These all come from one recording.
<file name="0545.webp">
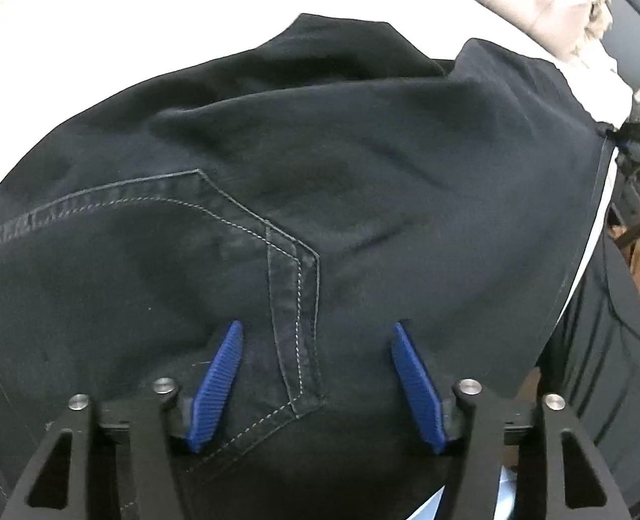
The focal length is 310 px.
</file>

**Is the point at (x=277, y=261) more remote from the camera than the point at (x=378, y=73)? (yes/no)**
No

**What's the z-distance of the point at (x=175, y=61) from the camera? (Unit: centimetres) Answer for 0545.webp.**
About 20.0 centimetres

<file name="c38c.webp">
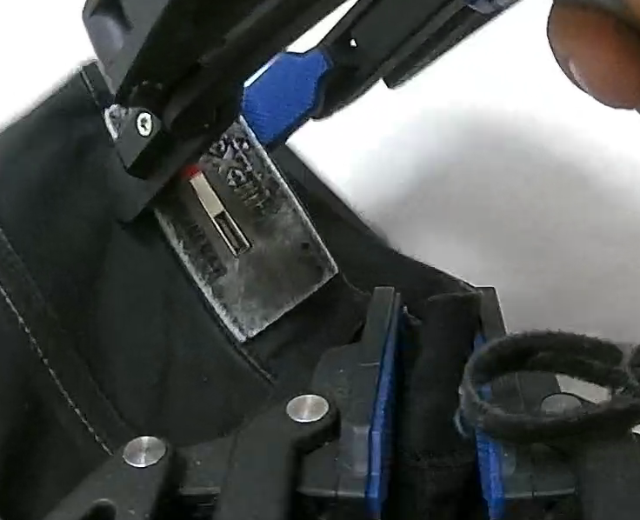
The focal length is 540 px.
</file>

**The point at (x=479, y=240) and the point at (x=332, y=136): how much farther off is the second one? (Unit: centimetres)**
About 3.9 centimetres

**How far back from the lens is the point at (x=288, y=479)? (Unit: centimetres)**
About 7.4 centimetres

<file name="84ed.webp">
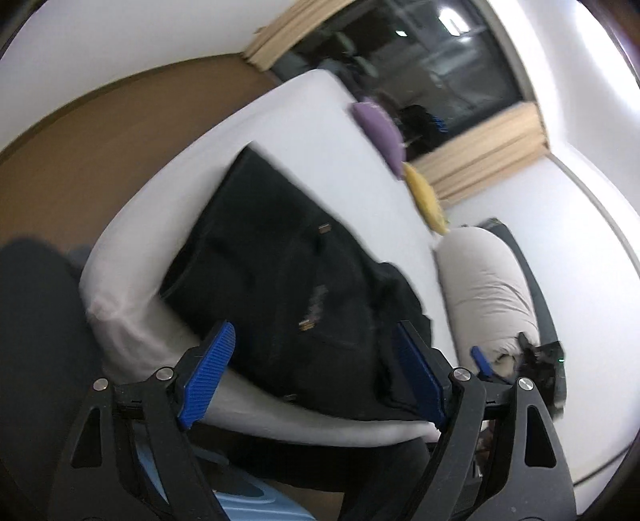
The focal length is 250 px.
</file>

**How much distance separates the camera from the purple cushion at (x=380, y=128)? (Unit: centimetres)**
About 111.8 centimetres

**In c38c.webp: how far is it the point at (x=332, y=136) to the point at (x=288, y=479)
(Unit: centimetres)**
About 20.6 centimetres

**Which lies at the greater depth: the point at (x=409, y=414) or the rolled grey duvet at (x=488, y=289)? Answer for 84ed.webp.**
The rolled grey duvet at (x=488, y=289)

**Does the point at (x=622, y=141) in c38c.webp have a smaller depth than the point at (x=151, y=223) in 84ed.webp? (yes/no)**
No

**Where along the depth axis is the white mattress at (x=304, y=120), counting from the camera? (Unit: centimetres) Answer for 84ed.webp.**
About 62.5 centimetres

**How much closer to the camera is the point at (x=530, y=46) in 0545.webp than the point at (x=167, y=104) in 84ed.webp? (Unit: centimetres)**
75.7 centimetres

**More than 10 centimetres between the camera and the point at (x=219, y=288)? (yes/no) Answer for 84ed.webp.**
Yes

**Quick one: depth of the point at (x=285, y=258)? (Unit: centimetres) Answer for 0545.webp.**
About 11.8 centimetres

